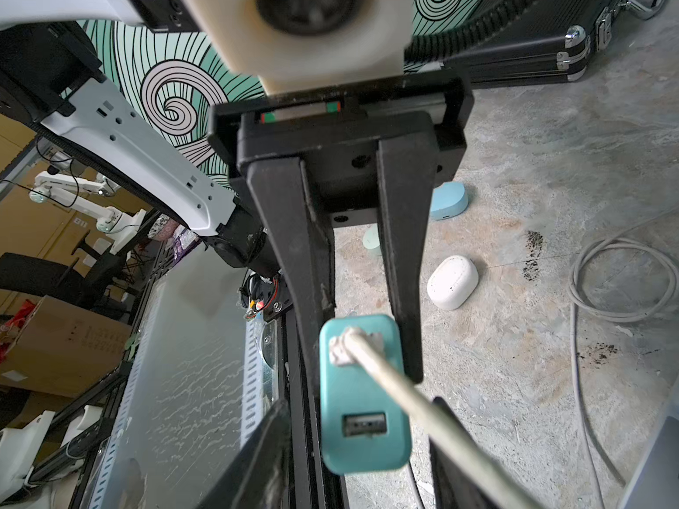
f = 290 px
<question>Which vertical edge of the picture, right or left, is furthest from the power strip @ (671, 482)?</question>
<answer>left</answer>
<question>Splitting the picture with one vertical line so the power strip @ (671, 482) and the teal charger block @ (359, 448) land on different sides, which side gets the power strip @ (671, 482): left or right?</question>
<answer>right</answer>
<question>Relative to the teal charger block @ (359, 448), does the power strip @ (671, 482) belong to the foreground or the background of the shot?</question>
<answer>the background</answer>
